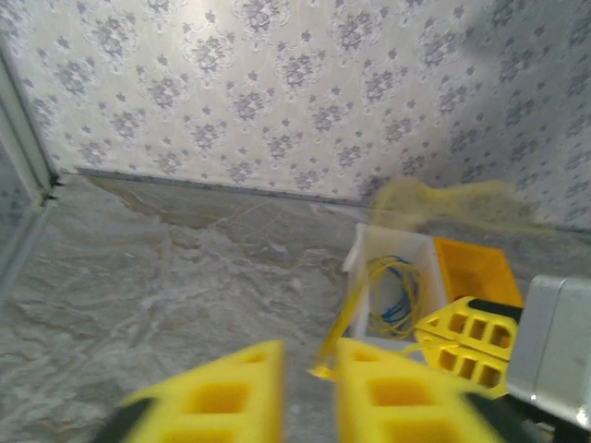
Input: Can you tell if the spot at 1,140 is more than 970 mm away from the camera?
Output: no
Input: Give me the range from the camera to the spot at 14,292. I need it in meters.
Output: 0.44 m
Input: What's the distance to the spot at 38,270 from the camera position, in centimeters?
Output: 47 cm
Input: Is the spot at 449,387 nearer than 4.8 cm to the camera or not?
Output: no
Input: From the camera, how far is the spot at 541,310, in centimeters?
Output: 12 cm
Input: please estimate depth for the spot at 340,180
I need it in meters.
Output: 0.64 m
